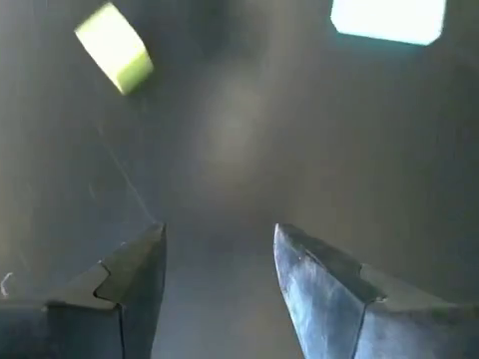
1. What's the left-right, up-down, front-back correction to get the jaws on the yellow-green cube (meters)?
Left: 0.060 m, then up: 0.066 m, then forward: 0.118 m
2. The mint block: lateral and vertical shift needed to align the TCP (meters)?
Right: 0.117 m, then up: 0.084 m
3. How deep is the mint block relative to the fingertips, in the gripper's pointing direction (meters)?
0.138 m
